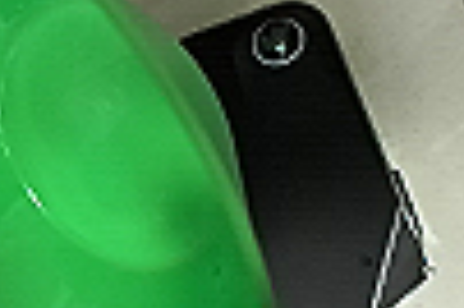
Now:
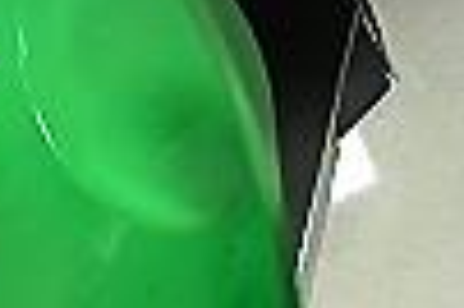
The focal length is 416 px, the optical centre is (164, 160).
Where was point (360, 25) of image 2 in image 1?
[402, 224]
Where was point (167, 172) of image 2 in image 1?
out of view
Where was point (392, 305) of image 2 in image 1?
out of view
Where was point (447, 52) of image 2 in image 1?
out of view
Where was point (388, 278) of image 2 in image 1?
out of view
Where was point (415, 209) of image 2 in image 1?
out of view
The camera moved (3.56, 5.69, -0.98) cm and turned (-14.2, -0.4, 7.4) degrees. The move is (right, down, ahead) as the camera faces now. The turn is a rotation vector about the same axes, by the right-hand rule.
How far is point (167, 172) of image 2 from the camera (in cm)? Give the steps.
In image 1: out of view, so can't triangulate
Estimated depth ≈ 18.1 cm
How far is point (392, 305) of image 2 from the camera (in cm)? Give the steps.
In image 1: out of view, so can't triangulate
Estimated depth ≈ 70.2 cm
